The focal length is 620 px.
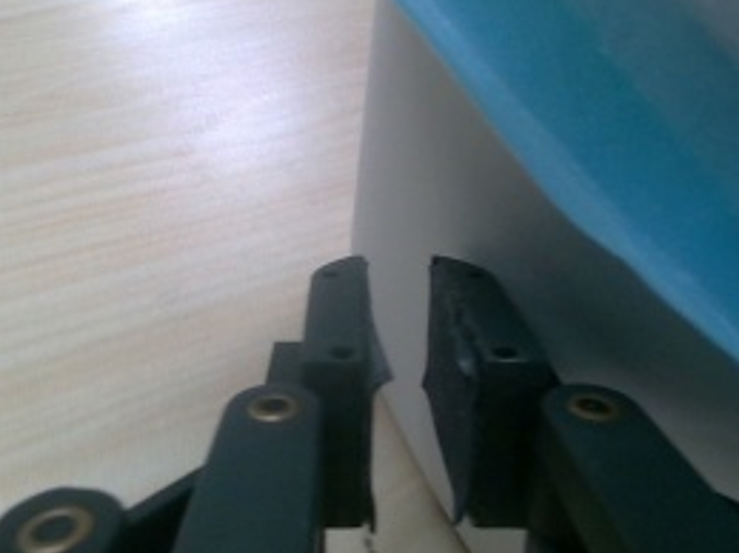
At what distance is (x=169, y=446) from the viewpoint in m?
0.16

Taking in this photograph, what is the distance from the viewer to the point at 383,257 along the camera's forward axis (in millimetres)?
144

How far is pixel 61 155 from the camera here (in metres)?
0.22

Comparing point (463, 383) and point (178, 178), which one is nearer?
point (463, 383)

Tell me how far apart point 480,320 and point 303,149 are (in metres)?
0.18

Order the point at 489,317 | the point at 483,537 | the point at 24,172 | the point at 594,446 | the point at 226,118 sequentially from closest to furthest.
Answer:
1. the point at 594,446
2. the point at 489,317
3. the point at 483,537
4. the point at 24,172
5. the point at 226,118

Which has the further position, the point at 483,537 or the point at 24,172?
the point at 24,172

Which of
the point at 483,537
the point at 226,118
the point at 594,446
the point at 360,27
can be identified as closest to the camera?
the point at 594,446

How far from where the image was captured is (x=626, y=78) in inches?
2.78

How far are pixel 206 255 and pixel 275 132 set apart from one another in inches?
2.94

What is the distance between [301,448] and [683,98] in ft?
0.18

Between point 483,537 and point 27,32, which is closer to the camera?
point 483,537

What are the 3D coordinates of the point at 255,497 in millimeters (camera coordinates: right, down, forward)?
(-11, 21, 59)

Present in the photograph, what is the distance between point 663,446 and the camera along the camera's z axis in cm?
6.6

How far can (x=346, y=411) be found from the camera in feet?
0.26

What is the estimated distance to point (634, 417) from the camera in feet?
0.23

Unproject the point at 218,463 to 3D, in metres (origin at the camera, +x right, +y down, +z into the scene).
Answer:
(-0.016, 0.019, 0.063)

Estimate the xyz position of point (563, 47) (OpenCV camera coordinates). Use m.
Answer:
(0.022, -0.027, 0.072)

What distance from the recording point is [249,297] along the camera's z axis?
0.629 feet

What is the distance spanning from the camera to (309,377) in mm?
79

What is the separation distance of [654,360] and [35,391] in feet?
0.49

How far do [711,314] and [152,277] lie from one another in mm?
162
